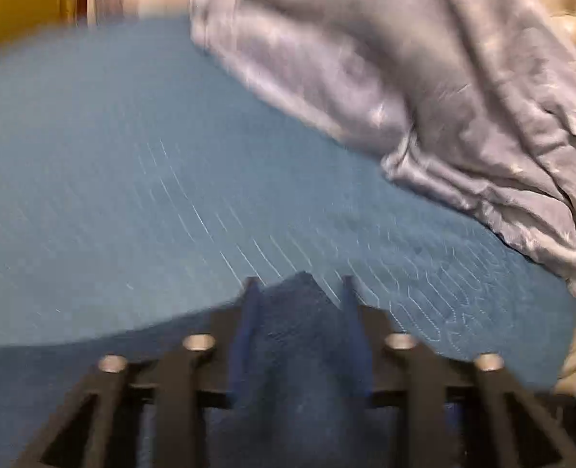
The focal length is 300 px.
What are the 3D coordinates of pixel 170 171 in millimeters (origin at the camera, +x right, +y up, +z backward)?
(-146, 75, -342)

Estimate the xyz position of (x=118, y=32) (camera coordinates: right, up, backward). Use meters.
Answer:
(-0.588, 0.663, -0.702)

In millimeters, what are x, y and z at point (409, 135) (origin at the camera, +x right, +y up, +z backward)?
(171, 139, -378)

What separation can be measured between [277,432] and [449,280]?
273mm

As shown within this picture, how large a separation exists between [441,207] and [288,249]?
26.5cm

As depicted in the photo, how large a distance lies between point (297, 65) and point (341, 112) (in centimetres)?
11.7

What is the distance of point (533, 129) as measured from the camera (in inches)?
11.74

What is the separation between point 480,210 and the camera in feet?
1.227

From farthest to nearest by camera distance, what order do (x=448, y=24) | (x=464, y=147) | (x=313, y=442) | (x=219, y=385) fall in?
(x=464, y=147) → (x=448, y=24) → (x=313, y=442) → (x=219, y=385)

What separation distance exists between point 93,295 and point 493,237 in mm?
535

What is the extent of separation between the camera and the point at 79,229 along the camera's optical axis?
0.847 ft

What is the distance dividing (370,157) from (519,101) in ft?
0.829

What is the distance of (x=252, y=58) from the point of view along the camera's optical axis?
1.647 ft

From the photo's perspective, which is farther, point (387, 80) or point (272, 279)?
point (387, 80)

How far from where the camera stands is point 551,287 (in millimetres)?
344

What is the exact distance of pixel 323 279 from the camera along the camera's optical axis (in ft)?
0.955

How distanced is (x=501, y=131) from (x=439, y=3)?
7.79 inches

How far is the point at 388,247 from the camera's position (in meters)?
0.339

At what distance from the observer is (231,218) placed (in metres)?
0.317

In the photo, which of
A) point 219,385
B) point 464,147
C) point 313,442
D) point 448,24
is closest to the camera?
point 219,385

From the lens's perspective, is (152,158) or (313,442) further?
(152,158)

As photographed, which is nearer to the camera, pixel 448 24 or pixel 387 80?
pixel 448 24

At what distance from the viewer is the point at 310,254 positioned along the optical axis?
308mm
